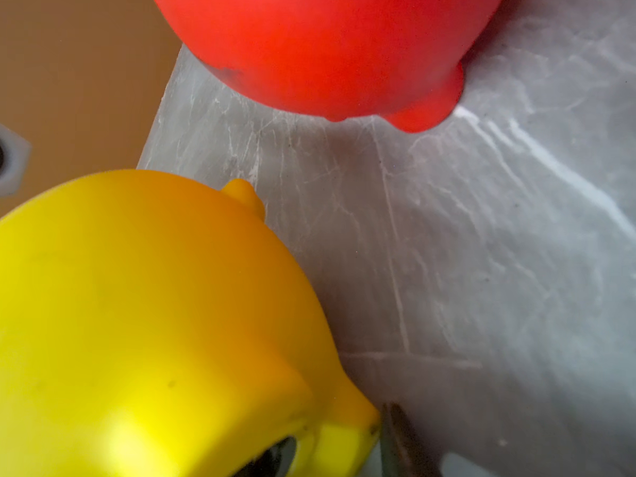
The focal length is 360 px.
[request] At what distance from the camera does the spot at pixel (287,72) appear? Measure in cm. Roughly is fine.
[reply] 8 centimetres
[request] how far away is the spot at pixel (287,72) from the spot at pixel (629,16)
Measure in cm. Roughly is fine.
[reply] 8 centimetres
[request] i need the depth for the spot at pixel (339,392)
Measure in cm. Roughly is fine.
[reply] 10 centimetres
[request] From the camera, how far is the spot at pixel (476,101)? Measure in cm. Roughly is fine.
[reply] 11 centimetres
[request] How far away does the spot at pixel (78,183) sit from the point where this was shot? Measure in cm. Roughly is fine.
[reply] 8 centimetres
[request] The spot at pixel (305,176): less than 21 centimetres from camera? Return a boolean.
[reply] true
